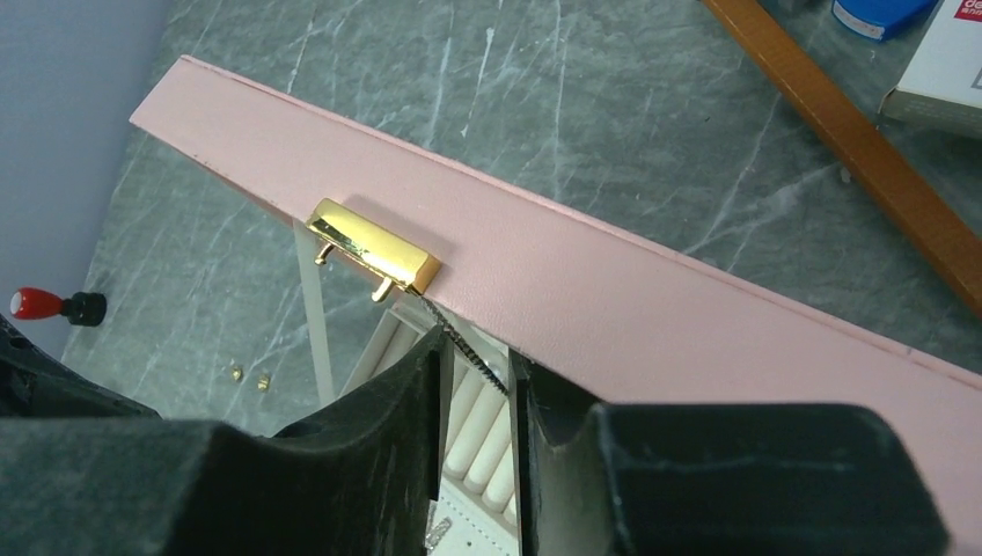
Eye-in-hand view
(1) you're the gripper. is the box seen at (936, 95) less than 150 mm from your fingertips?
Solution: no
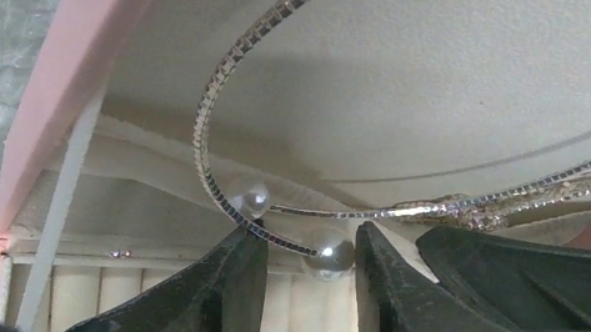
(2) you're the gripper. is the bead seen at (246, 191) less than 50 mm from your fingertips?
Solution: yes
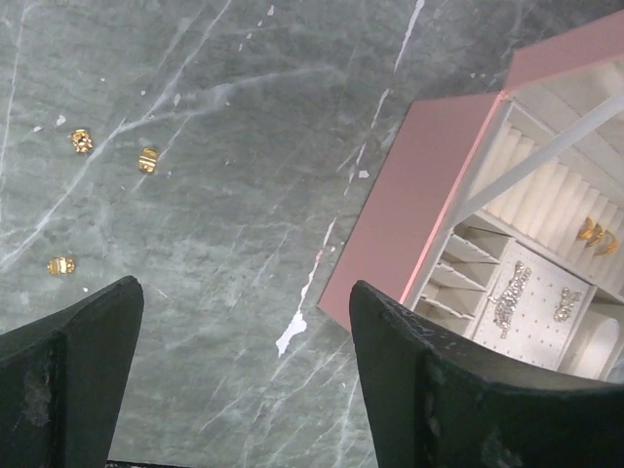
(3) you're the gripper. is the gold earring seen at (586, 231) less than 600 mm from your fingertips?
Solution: yes
